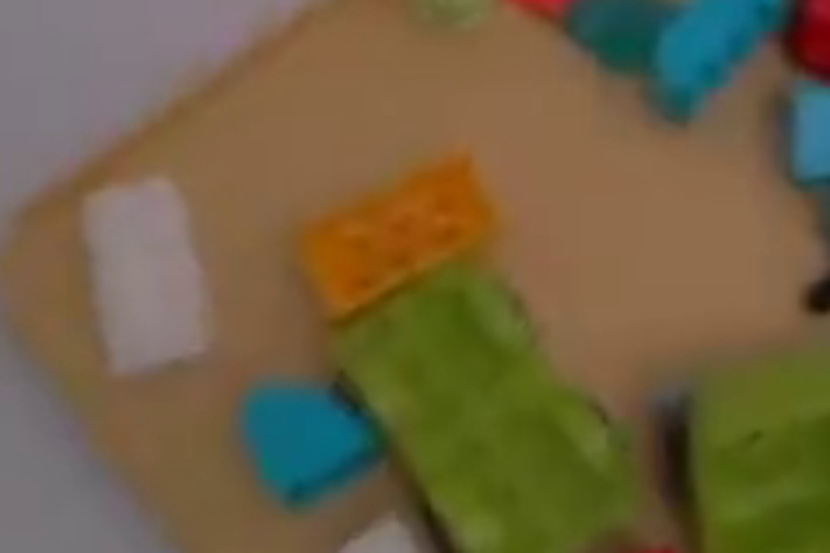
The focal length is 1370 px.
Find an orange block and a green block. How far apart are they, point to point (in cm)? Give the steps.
Orange block: pixel (393, 239), depth ≈ 44.3 cm
Green block: pixel (485, 411), depth ≈ 42.0 cm
Gap across the image ≈ 5.9 cm
Depth gap = 44.3 - 42.0 = 2.3 cm
Straight-line distance = sqrt(gap across the image^2 + depth gap^2) = sqrt(5.9^2 + 2.3^2) = 6.3 cm
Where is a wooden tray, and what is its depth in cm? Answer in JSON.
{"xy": [614, 204], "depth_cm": 47.8}
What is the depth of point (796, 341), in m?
0.459
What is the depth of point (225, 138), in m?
0.479
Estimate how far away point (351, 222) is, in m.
0.445
